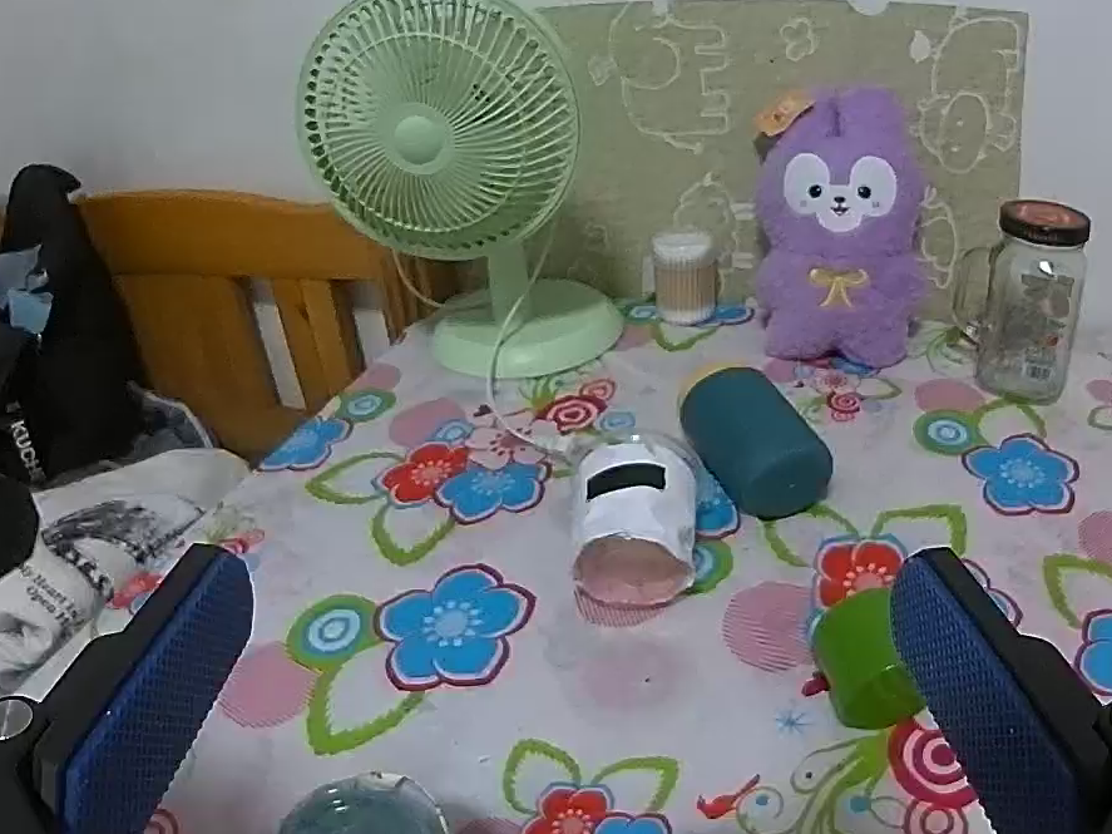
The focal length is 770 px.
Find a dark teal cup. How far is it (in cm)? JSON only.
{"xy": [759, 442], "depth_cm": 43.5}
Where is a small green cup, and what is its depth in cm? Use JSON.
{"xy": [865, 661], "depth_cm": 28.7}
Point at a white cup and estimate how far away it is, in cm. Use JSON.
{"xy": [633, 511], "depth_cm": 36.9}
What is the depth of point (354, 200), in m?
0.57
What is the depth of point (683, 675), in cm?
34.4
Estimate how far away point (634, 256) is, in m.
0.74
